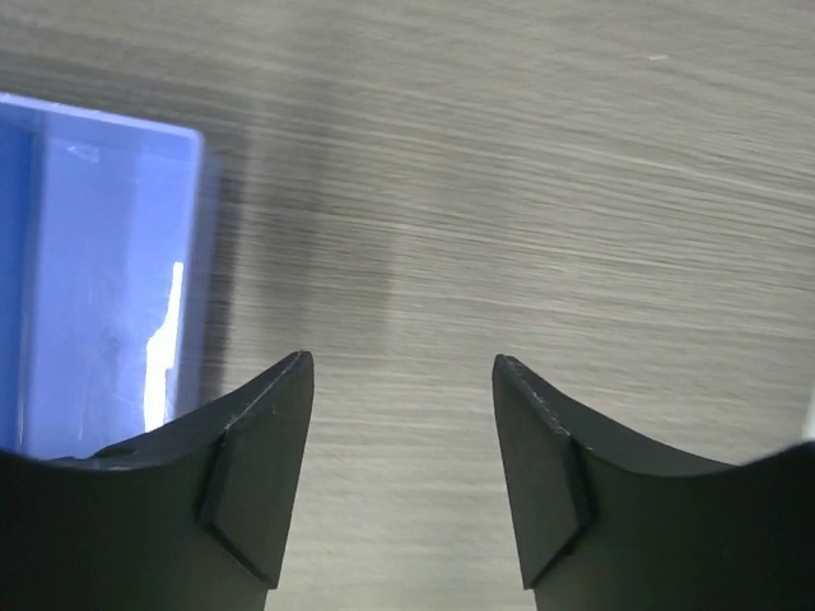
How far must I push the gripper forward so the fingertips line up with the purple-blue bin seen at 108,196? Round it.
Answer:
The purple-blue bin seen at 108,196: 8 cm.
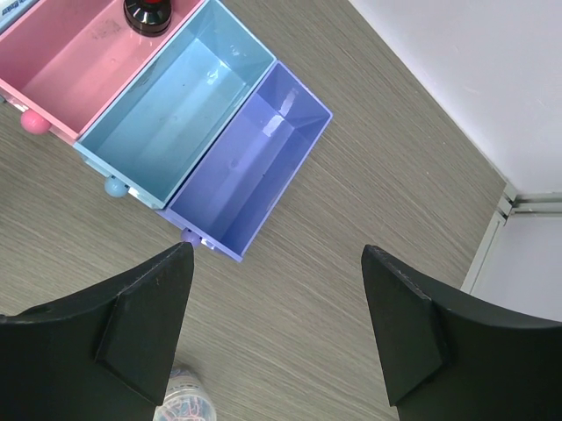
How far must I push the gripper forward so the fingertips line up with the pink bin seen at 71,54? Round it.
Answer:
The pink bin seen at 71,54: 21 cm.
